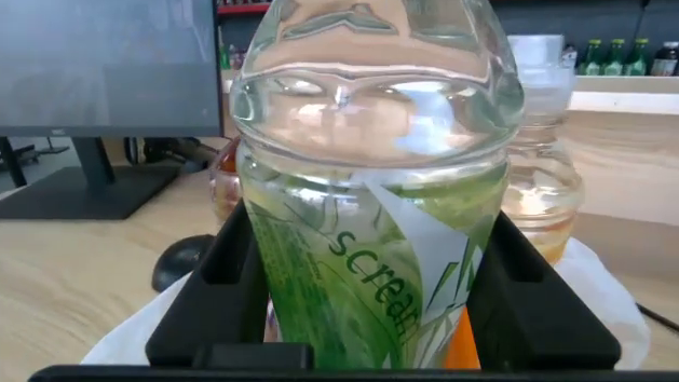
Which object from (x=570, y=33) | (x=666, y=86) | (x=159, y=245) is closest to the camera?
(x=666, y=86)

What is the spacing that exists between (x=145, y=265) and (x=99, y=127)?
227 mm

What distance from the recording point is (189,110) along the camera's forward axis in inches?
19.06

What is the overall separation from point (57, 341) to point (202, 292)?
1.134ft

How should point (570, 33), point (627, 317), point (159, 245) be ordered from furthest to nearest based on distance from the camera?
1. point (570, 33)
2. point (159, 245)
3. point (627, 317)

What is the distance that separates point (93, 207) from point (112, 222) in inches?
1.93

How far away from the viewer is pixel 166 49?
0.471 metres

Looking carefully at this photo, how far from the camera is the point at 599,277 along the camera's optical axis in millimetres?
240

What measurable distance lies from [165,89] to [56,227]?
0.260m

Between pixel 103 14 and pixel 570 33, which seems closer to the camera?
pixel 103 14

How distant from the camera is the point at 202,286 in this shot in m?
0.078

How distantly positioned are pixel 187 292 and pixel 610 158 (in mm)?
513

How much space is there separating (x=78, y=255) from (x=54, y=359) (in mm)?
180

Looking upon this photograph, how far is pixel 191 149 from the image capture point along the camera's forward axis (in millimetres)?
671

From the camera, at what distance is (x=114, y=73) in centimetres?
48.3

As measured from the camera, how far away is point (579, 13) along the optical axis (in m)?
1.558

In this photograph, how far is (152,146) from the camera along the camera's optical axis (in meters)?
0.672

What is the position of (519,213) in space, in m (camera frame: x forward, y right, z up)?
(0.155, 0.079, -0.010)

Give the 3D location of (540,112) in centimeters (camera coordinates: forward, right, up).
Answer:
(15.2, 8.6, 3.4)

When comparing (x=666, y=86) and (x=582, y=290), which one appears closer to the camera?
(x=582, y=290)

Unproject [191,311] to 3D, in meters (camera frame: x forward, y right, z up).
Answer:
(0.072, -0.030, -0.025)

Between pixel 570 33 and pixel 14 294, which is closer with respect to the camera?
pixel 14 294

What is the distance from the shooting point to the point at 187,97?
481 mm
